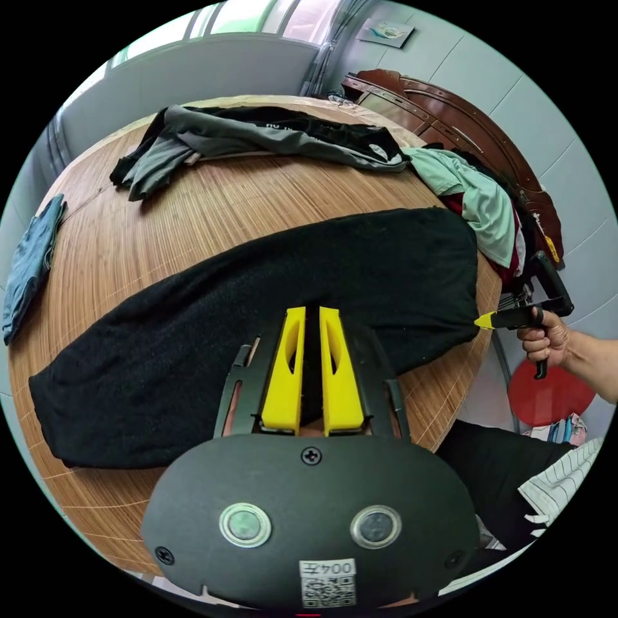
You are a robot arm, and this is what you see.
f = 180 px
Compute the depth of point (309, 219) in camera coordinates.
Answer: 30.2 cm
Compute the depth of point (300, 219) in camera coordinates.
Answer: 29.6 cm
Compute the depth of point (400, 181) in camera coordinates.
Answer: 50.6 cm
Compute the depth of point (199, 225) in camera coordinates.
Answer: 24.1 cm
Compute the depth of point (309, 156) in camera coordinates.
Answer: 38.5 cm
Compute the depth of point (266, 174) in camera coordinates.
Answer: 31.7 cm
